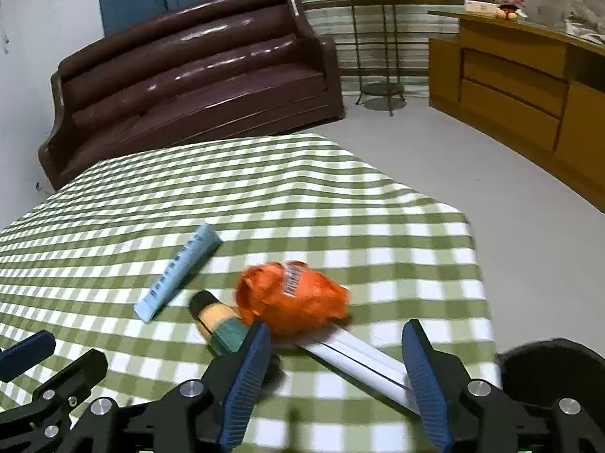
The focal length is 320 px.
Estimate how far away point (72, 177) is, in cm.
124.7
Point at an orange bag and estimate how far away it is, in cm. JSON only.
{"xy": [295, 298], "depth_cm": 15.1}
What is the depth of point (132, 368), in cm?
16.2
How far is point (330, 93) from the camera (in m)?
1.683
